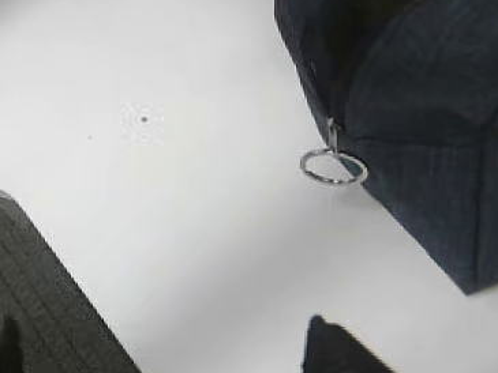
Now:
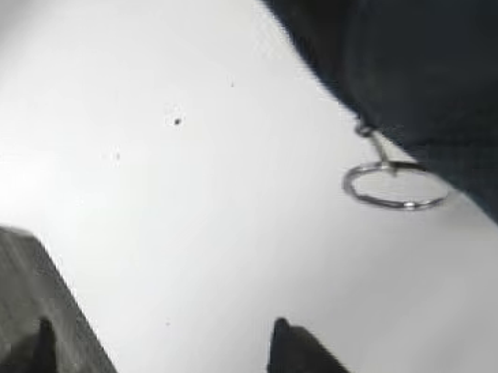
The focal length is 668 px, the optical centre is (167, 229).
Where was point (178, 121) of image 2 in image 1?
[144, 118]
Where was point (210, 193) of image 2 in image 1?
[172, 173]
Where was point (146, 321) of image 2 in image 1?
[115, 264]
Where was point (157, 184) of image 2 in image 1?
[126, 162]
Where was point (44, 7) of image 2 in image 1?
[16, 4]
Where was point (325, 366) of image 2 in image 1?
on the gripper
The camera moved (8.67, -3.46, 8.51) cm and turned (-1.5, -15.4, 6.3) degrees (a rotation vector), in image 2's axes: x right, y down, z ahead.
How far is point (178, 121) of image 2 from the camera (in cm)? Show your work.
Match in image 1: (144, 118)
Lens distortion: small
Without the rotation = (144, 118) rotated by (1.5, 15.4, -6.3) degrees = (313, 90)
Disparity in x = 313 - 178 = 135 px
Pixels from centre = 313 - 167 = 146 px
Depth = (focal length · move right - pixels from centre · move ahead) / disparity = (668 · 8.67 - 146 · 8.51) / 135 = (5791.56 - 1242.46) / 135 = 4549.1 / 135 = 33.7 cm
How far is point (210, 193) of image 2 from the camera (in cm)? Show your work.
Match in image 1: (172, 173)
Lens distortion: small
Without the rotation = (172, 173) rotated by (1.5, 15.4, -6.3) degrees = (349, 142)
Disparity in x = 349 - 210 = 139 px
Pixels from centre = 349 - 167 = 182 px
Depth = (focal length · move right - pixels from centre · move ahead) / disparity = (668 · 8.67 - 182 · 8.51) / 139 = (5791.56 - 1548.82) / 139 = 4242.74 / 139 = 30.5 cm
